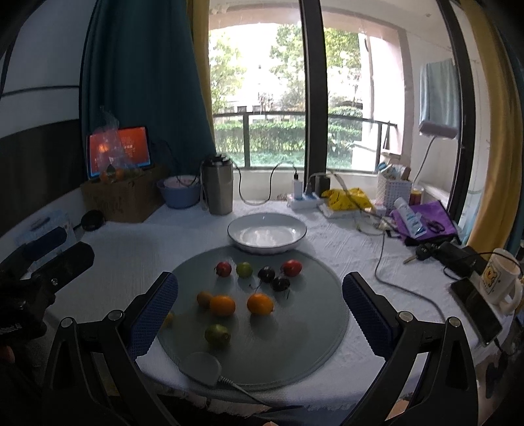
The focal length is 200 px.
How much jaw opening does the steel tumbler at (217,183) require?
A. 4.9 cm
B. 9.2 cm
B. 9.2 cm
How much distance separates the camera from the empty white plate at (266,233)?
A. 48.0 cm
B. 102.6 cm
A. 48.0 cm
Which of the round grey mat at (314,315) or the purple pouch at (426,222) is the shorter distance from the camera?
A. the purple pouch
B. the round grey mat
B. the round grey mat
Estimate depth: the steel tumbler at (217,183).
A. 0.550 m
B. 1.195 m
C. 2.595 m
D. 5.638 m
A. 0.550 m
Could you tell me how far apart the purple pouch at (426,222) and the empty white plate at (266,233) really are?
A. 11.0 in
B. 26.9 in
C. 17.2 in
C. 17.2 in
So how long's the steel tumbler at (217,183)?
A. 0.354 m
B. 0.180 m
B. 0.180 m
